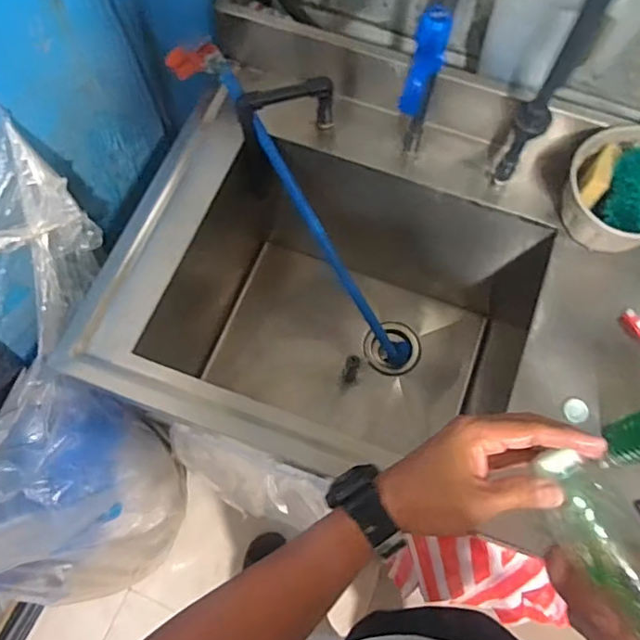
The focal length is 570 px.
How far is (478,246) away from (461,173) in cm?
13.0

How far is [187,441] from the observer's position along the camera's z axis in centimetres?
101.9

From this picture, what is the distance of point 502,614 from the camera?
1083mm

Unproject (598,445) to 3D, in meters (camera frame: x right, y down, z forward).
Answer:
(0.195, 0.089, 0.394)

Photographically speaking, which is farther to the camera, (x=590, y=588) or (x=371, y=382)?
(x=371, y=382)

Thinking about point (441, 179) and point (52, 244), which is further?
point (441, 179)

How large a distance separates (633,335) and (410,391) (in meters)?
0.43

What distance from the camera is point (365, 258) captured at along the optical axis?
3.859 feet

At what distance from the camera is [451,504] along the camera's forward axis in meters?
0.40

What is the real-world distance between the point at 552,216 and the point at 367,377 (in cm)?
45.4

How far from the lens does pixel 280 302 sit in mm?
1379

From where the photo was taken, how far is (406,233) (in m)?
1.07

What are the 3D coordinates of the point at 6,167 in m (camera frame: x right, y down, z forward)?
(-0.433, -0.209, 0.800)

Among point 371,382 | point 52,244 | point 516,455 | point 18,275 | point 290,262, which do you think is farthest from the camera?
point 290,262

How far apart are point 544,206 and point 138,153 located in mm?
758

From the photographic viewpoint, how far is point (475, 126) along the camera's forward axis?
3.078ft

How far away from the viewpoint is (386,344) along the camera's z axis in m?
1.11

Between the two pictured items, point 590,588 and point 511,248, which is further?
point 511,248

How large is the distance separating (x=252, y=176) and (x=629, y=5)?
0.58 metres

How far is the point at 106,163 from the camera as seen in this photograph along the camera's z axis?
3.463 feet

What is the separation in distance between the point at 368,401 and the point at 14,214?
699 millimetres

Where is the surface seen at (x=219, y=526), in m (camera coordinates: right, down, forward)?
(-0.274, 0.565, 1.518)

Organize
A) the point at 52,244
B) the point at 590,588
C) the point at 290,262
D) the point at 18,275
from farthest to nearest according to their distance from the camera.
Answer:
the point at 290,262 > the point at 18,275 > the point at 52,244 > the point at 590,588
